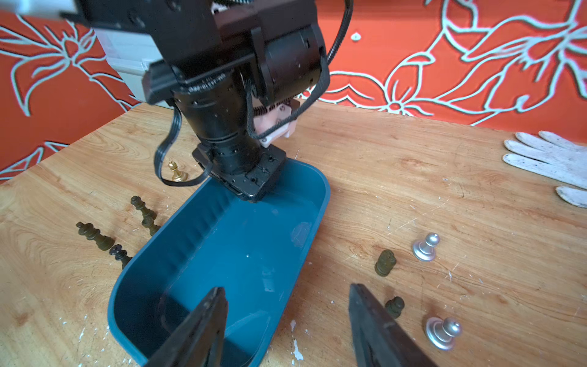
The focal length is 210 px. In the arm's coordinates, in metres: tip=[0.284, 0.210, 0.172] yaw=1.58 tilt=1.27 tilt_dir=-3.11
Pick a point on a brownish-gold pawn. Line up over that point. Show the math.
Brownish-gold pawn: pixel (178, 173)
Spot straight below the gripper: (300, 357)
Gap right in the image ≈ -0.227 m
Gap up in the image ≈ 0.260 m
Image right, in the arm's axes = (cos(yaw), sin(yaw)) = (cos(1.58), sin(1.58)) = (-0.009, 1.000)
Image up, in the arm's axes = (-sin(yaw), cos(yaw)) = (-1.000, -0.009)
Move = gap right * image right + gap up * image up = -0.227 * (-0.009, 1.000) + 0.260 * (-1.000, -0.009) = (-0.258, -0.229) m
Target = tip + move = (0.284, 0.210) + (-0.258, -0.229) = (0.026, -0.019) m
Distance to move = sqrt((-0.258)^2 + (-0.229)^2) = 0.345 m
Lined up before the move (within 0.02 m)? 0.345 >= 0.02, so no
